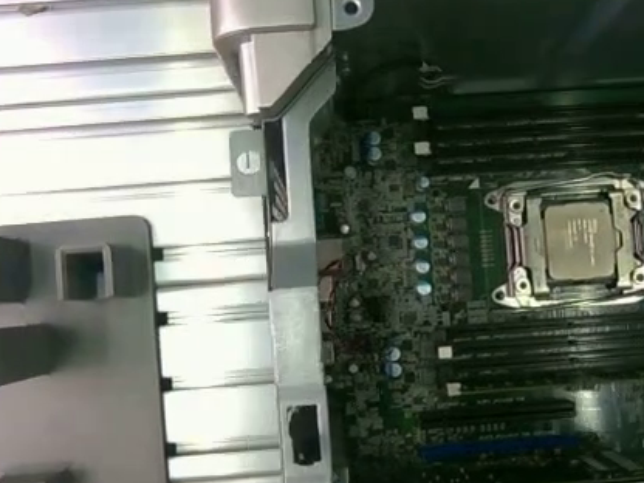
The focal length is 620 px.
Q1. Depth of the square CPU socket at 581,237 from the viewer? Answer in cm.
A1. About 35.4 cm

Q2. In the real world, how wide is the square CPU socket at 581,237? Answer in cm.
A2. About 4.1 cm

